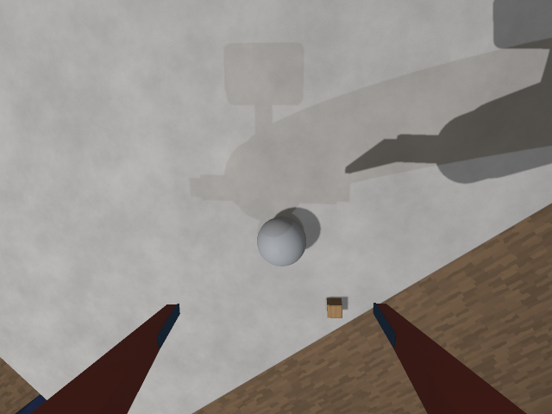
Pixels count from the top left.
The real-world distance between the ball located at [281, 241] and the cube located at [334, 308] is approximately 4.8 inches.
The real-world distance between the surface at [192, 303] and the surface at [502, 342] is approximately 45.9 inches.
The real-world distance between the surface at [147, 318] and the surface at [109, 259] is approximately 4.1 inches.
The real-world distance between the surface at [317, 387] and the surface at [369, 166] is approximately 46.1 inches.
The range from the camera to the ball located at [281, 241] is 11.9 inches.
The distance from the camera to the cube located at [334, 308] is 14.0 inches.
